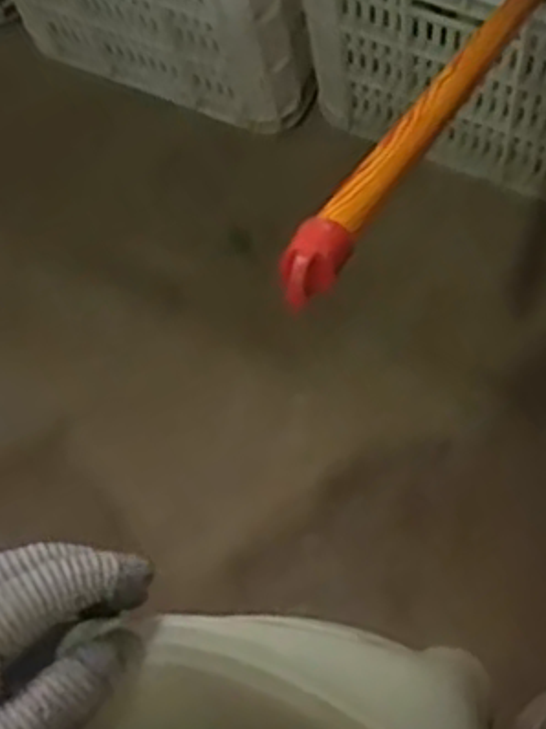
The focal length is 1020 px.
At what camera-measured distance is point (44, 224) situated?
1182 millimetres

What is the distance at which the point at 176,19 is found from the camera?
1.009 meters

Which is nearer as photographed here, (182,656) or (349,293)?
(182,656)

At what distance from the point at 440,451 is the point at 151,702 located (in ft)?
1.946

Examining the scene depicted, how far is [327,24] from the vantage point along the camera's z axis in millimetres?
976

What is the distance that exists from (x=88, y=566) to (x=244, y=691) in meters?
0.087

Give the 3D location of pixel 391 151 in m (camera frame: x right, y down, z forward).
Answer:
(0.063, -0.114, 0.535)

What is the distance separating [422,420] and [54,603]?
25.49 inches

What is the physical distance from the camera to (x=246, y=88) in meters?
1.090

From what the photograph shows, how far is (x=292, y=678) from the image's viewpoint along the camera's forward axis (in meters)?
0.446

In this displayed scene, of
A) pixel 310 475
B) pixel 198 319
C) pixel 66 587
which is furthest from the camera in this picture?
pixel 198 319

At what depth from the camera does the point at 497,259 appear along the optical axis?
1075 mm

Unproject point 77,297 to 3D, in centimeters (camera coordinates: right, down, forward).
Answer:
(-20.8, -7.5, 114.6)

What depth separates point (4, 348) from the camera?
3.676ft

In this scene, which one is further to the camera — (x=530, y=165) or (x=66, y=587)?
(x=530, y=165)

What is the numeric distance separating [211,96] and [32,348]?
0.333 m

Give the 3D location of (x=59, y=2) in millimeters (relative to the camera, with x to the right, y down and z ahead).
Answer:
(-226, -388, 1107)

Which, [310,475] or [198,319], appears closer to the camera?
[310,475]

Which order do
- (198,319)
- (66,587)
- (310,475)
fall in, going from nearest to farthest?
(66,587) → (310,475) → (198,319)

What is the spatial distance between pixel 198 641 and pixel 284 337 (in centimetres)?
64.6

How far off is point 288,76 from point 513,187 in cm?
27.2

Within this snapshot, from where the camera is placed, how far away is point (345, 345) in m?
1.066

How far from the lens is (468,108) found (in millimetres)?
996
